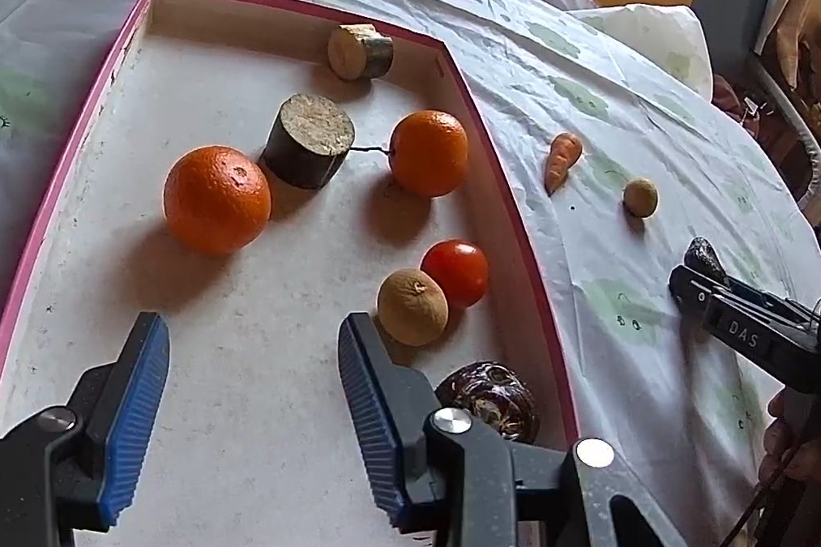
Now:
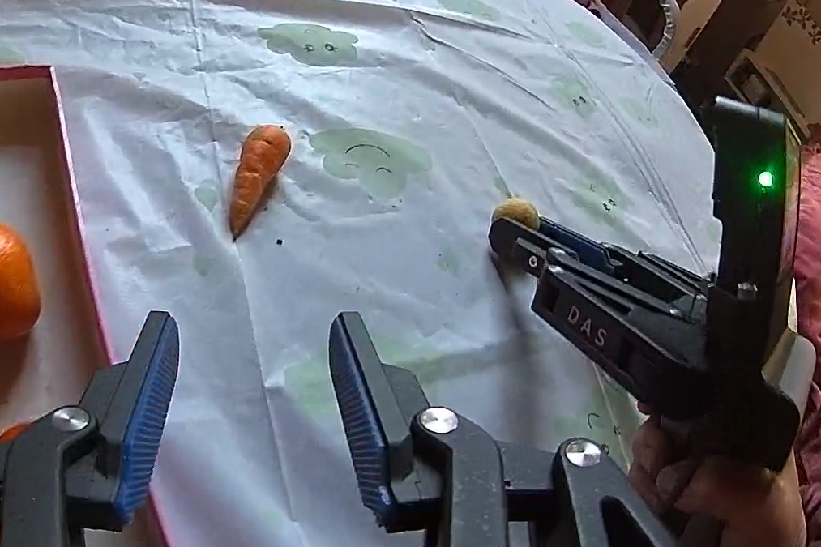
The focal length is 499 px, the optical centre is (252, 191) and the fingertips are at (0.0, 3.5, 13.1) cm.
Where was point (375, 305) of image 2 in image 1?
[624, 266]
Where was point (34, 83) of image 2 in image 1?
[427, 49]
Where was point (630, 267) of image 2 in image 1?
[773, 303]
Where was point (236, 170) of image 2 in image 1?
[547, 156]
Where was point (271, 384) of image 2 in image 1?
[576, 285]
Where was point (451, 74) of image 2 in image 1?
[664, 149]
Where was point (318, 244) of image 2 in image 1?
[593, 219]
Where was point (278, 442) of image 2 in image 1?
[578, 322]
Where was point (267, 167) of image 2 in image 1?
[570, 158]
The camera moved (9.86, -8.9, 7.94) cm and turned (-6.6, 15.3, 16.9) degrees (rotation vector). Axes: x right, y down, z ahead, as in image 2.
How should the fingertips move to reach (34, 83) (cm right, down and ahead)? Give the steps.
In image 1: (427, 49)
Lens distortion: too large to triangulate
Depth by eye ≈ 21.1 cm
Right of the camera ≈ -10.1 cm
Down from the camera ≈ -5.0 cm
From the fingertips = (right, down, depth) - fingertips = (-10.1, -5.0, 21.1) - (0.0, 3.5, 13.1) = (-10.1, -8.5, 8.0) cm
Between the fingers? no
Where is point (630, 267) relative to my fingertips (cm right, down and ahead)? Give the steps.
In image 1: (773, 303)
Lens distortion: too large to triangulate
Depth by eye ≈ 19.0 cm
Right of the camera ≈ 18.4 cm
Down from the camera ≈ 3.7 cm
From the fingertips = (right, down, depth) - fingertips = (18.4, 3.7, 19.0) - (0.0, 3.5, 13.1) = (18.4, 0.2, 5.9) cm
Between the fingers? no
